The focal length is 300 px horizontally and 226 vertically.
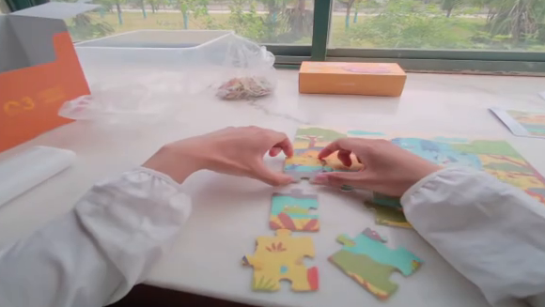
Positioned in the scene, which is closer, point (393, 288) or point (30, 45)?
point (393, 288)

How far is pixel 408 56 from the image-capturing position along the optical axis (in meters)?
0.778

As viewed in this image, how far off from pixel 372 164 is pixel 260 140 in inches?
5.16

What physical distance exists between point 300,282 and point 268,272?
2.7cm

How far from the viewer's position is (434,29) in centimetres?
460.5

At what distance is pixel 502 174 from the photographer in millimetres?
382

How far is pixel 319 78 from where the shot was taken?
61.6 cm

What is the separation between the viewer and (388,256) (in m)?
0.285

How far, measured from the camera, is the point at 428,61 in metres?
0.771

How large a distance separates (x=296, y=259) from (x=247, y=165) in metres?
0.126

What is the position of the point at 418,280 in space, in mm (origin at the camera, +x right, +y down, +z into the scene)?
(118, 132, 269)

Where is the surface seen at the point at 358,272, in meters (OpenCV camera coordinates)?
(0.071, 0.127, 0.274)

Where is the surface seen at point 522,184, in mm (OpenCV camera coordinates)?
(293, 46, 364)

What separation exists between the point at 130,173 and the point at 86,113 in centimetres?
26.7

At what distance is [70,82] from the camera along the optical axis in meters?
0.506

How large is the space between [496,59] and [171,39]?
84.2 cm

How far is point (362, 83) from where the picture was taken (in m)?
0.615

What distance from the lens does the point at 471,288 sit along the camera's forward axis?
0.261m

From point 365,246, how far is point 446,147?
25.1 centimetres
